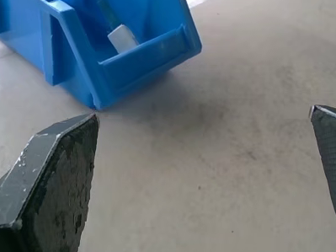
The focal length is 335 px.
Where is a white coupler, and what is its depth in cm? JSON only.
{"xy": [121, 38], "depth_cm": 26.7}
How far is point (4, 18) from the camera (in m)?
0.24
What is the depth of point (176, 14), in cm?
25.1
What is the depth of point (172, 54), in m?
0.24
